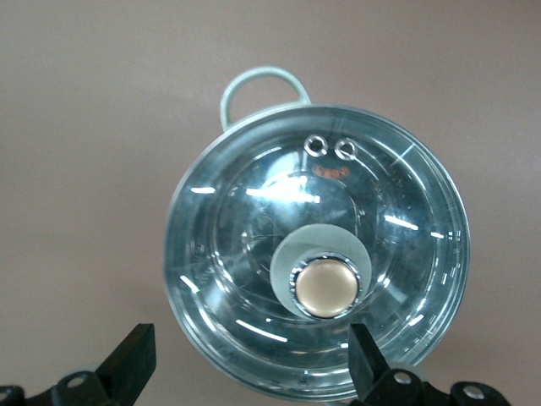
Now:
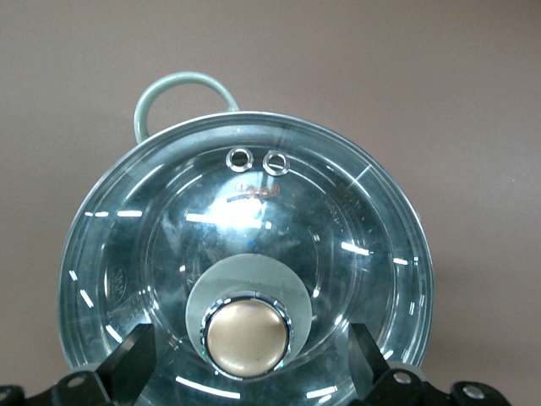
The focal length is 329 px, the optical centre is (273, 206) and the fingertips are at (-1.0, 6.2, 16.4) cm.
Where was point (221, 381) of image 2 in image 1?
[275, 327]
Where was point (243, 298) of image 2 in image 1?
[323, 257]
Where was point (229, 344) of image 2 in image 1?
[313, 293]
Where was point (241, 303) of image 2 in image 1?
[322, 262]
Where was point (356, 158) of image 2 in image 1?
[408, 143]
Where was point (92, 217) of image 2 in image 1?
[190, 189]
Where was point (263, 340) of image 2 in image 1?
[339, 289]
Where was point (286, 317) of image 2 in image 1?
[357, 273]
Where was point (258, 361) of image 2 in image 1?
[335, 305]
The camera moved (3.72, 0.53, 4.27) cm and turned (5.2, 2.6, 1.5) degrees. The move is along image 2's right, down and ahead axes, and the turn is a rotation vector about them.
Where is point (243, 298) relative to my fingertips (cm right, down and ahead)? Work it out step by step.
Same point in image 1: (323, 257)
Lens distortion: small
Corrected for the turn = (323, 257) rotated by (-5.2, -2.6, -1.5) degrees = (310, 287)
Disparity in x = 310 - 243 = 67 px
Pixels from centre = 310 - 273 = 37 px
Depth = (focal length · move right - pixels from centre · move ahead) / disparity = (329 · 3.72 - 37 · 4.27) / 67 = (1223.88 - 157.99) / 67 = 1065.89 / 67 = 15.9 cm
Right of the camera = (x - centre x) · depth / focal length = (243 - 273) · 15.9 / 329 = -1.4 cm
Down from the camera = (y - centre y) · depth / focal length = (298 - 206) · 15.9 / 329 = 4.4 cm
From the fingertips = (right, down, depth) - fingertips = (-1.4, 4.4, 15.9) - (-1.0, 6.2, 16.4) = (-0.4, -1.8, -0.5) cm
Would closing now pinch that exact spot? no
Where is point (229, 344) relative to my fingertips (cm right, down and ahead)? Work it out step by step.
Same point in image 1: (313, 293)
Lens distortion: small
Corrected for the turn = (313, 293) rotated by (-5.2, -2.6, -1.5) degrees = (302, 324)
Disparity in x = 302 - 229 = 73 px
Pixels from centre = 302 - 273 = 29 px
Depth = (focal length · move right - pixels from centre · move ahead) / disparity = (329 · 3.72 - 29 · 4.27) / 73 = (1223.88 - 123.83) / 73 = 1100.05 / 73 = 15.1 cm
Right of the camera = (x - centre x) · depth / focal length = (229 - 273) · 15.1 / 329 = -2.0 cm
Down from the camera = (y - centre y) · depth / focal length = (344 - 206) · 15.1 / 329 = 6.3 cm
From the fingertips = (right, down, depth) - fingertips = (-2.0, 6.3, 15.1) - (-1.0, 6.2, 16.4) = (-1.0, 0.1, -1.3) cm
Would closing now pinch that exact spot? yes
